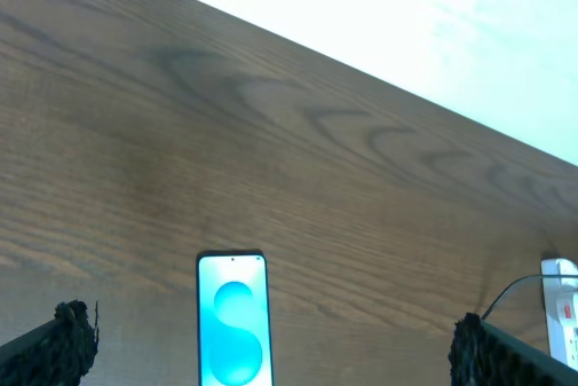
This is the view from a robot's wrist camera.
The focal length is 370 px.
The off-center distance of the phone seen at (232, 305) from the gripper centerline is 4 centimeters to the left.
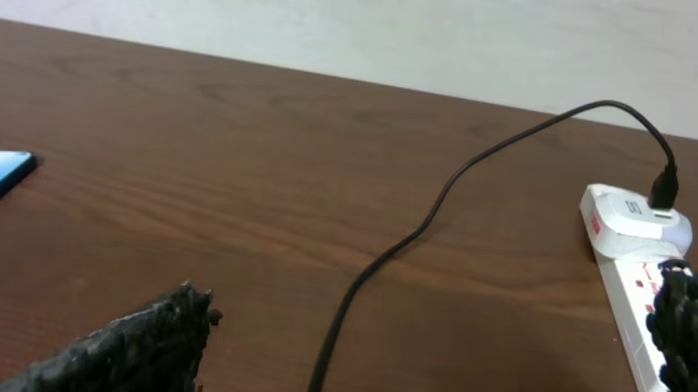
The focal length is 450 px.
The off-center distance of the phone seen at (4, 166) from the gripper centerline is 34 centimeters to the left.
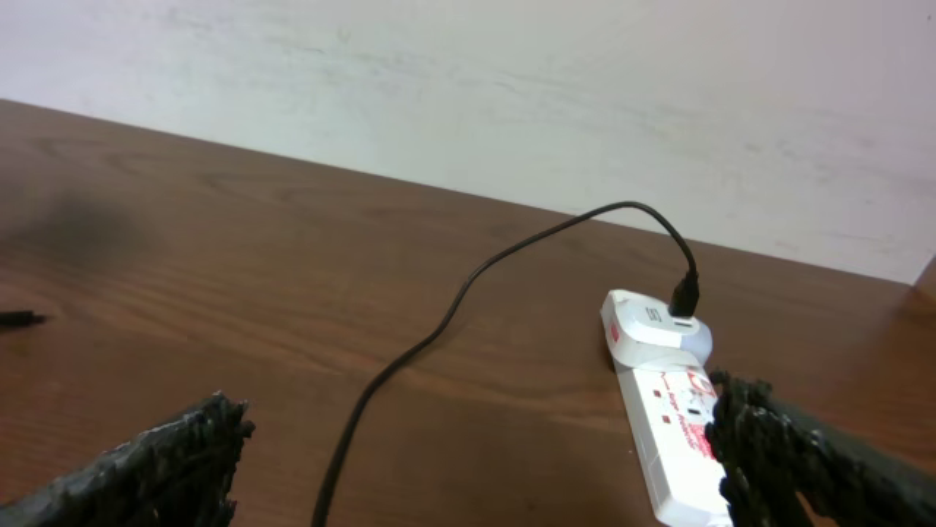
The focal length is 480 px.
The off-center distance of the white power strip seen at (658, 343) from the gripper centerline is 13 centimeters to the right.
